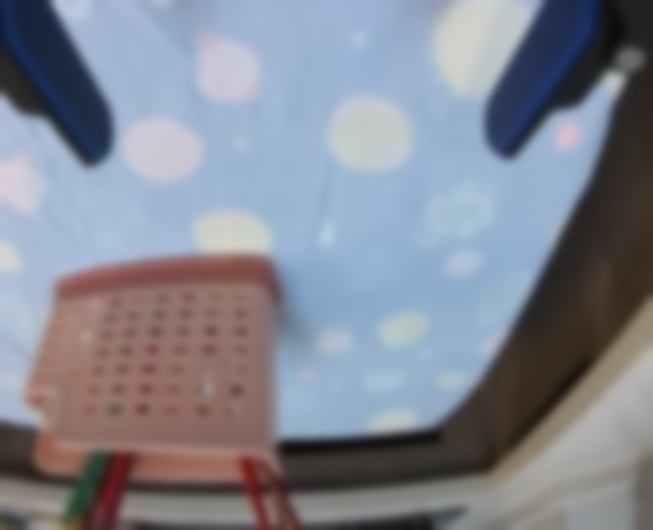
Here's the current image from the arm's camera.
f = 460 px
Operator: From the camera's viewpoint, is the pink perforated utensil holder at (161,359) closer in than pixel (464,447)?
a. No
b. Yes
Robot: b
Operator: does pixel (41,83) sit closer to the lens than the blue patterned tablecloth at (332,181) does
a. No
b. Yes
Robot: b
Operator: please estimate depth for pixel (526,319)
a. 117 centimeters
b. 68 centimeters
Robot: b
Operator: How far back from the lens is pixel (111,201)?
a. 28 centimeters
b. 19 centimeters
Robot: a
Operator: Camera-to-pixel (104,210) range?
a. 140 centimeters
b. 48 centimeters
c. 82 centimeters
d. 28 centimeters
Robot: d
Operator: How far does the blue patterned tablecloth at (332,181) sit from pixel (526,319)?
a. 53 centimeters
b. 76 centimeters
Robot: a
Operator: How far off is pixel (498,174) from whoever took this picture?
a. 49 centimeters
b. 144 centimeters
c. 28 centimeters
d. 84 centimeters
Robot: c
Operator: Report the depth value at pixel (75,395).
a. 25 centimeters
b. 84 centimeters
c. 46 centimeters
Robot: a
